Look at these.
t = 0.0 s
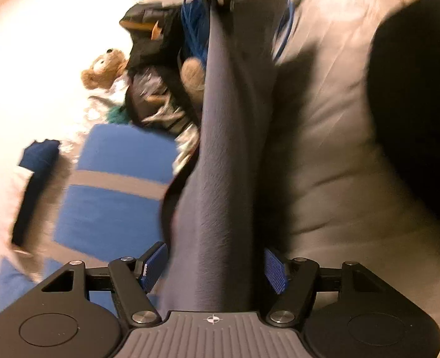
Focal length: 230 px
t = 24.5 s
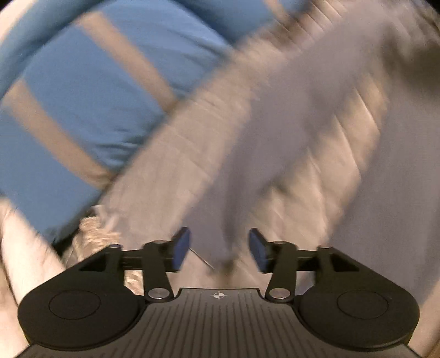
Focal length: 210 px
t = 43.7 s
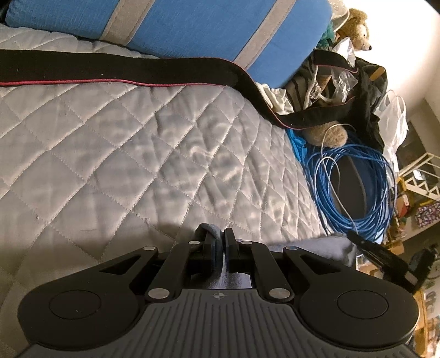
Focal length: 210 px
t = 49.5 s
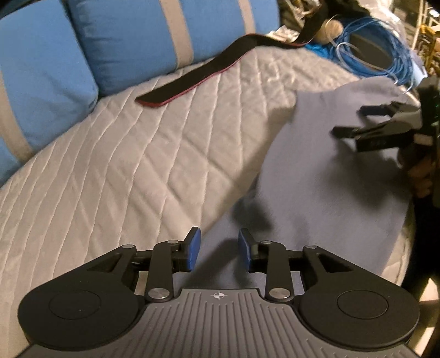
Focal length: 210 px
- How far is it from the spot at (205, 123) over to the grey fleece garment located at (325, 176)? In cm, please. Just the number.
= 18.9
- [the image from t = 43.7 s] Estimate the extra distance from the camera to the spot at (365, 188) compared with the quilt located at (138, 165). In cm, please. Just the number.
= 29.8
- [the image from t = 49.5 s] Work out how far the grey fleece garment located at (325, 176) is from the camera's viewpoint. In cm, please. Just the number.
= 20.9
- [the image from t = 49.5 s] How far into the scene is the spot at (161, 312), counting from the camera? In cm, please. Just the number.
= 5.2
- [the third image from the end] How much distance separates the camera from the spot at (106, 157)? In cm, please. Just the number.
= 33.7
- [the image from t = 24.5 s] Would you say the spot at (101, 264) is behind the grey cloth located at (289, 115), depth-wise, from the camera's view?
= No
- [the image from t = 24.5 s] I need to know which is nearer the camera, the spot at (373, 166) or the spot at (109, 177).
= spot at (373, 166)
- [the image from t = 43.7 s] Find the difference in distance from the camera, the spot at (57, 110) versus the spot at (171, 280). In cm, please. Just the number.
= 6.7
